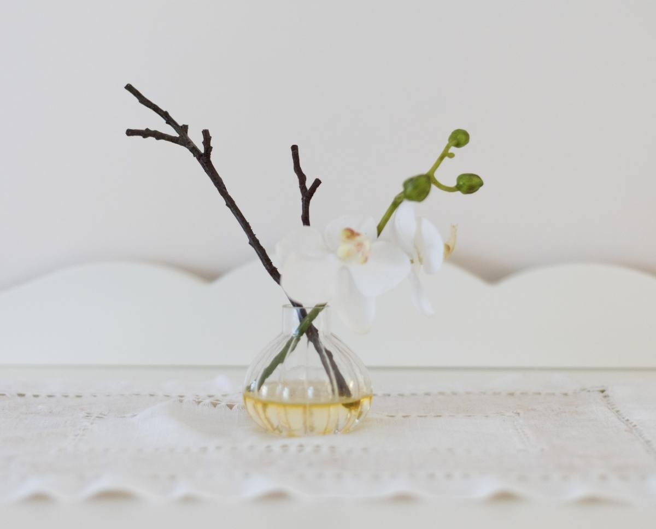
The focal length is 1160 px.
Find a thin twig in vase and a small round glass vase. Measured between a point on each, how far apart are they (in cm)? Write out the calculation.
Thin twig in vase: at (240, 217), depth ≈ 81.3 cm
Small round glass vase: at (308, 380), depth ≈ 79.9 cm
Gap across the image ≈ 12.2 cm
Depth gap = 81.3 - 79.9 = 1.4 cm
Total distance = √(gap across the image² + depth gap²) = √(12.2² + 1.4²) = 12.3 cm
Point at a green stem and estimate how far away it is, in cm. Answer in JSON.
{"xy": [291, 344], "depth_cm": 81.1}
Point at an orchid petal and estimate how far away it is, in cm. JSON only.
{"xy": [353, 304], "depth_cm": 77.5}
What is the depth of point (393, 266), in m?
0.77
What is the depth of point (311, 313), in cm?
80.2
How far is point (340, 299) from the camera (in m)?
0.77
